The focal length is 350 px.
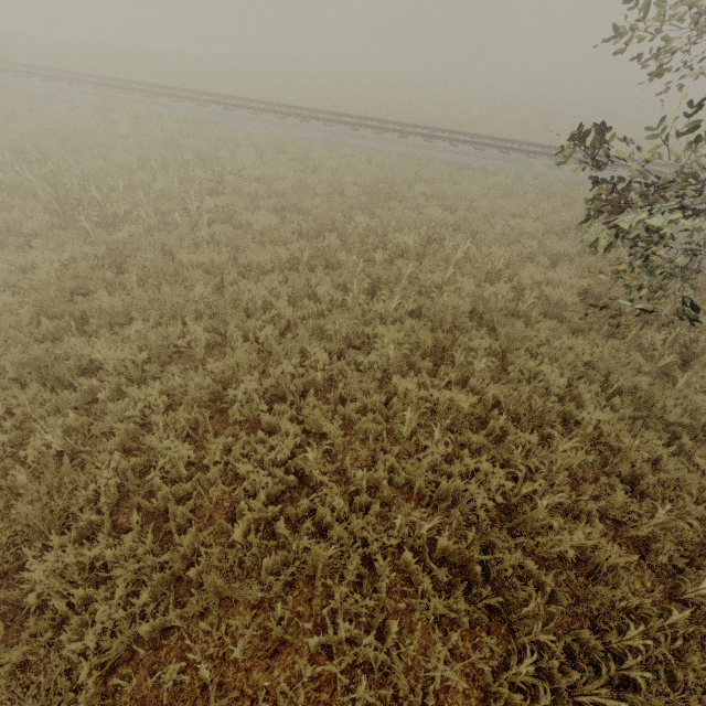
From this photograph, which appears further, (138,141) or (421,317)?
(138,141)

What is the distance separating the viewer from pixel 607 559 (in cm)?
390

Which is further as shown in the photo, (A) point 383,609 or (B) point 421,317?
(B) point 421,317

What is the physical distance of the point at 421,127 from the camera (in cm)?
1630

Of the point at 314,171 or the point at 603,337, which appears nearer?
the point at 603,337

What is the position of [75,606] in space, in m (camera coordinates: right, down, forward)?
(-2.59, 2.37, 3.30)

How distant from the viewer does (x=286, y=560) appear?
143 inches

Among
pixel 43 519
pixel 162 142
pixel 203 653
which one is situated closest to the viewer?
pixel 203 653

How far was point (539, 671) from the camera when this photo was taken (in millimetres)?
3270

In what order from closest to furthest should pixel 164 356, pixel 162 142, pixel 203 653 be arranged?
1. pixel 203 653
2. pixel 164 356
3. pixel 162 142

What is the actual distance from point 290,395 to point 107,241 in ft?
17.0

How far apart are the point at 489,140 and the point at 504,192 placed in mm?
6309

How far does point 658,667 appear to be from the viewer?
109 inches

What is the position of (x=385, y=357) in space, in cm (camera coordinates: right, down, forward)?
(51, 8, 551)

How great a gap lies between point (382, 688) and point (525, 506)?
2.24 metres

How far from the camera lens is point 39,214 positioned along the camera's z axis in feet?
23.8

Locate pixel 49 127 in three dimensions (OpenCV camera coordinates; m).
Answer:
(-9.95, -7.39, 11.56)

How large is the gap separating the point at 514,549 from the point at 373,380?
112 inches

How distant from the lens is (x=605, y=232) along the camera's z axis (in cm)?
491

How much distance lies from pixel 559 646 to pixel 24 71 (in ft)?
86.4

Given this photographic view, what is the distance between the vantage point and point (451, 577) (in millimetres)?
3693

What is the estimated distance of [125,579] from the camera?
3.30 meters
